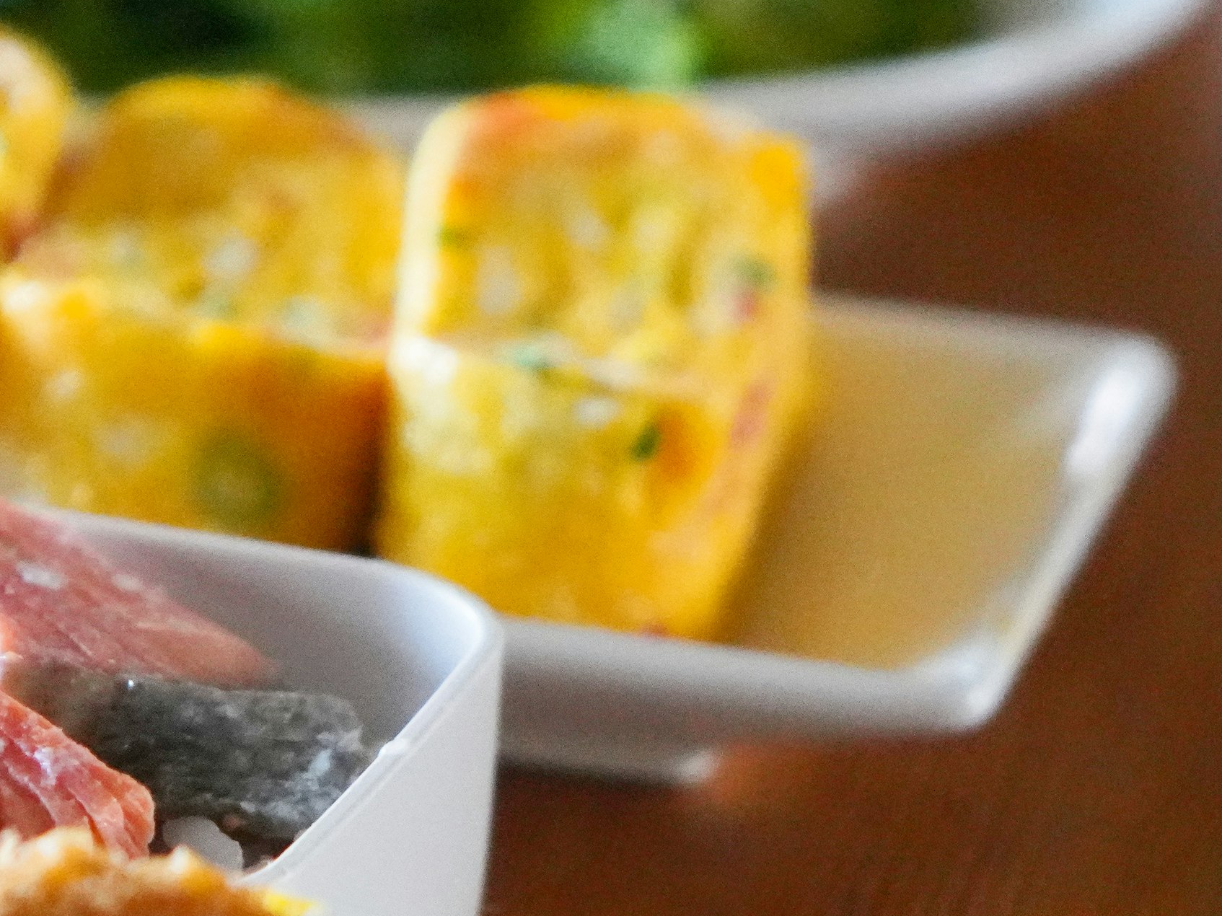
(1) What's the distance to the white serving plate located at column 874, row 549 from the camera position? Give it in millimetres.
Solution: 458
